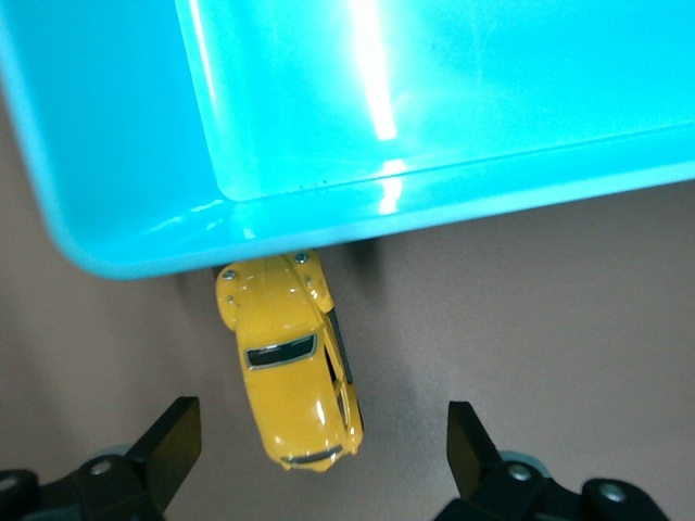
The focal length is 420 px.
The camera is separated from the car near x=291, y=359 by 6.5 inches.
The camera's distance to pixel x=403, y=122 comes out to 7.4 inches.
A string stretched from pixel x=248, y=105 to the car near x=291, y=359 would measure 4.3 inches.
The camera's distance to pixel x=350, y=148 comes out to 7.5 inches.
Comparing pixel x=22, y=128 and pixel x=248, y=105, the more distant object is pixel x=248, y=105.
